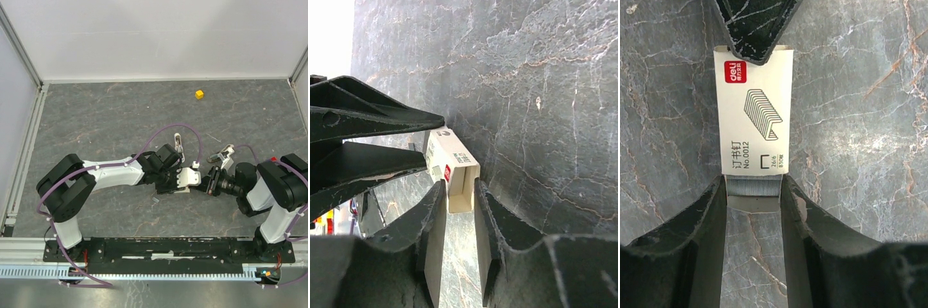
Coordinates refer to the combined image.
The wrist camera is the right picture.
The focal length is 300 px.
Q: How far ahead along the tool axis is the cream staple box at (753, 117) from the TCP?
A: 0.5 centimetres in the pointing direction.
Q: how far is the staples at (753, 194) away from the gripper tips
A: About 1.0 centimetres from the staples at (753, 194).
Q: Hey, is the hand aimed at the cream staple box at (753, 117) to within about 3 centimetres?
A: no
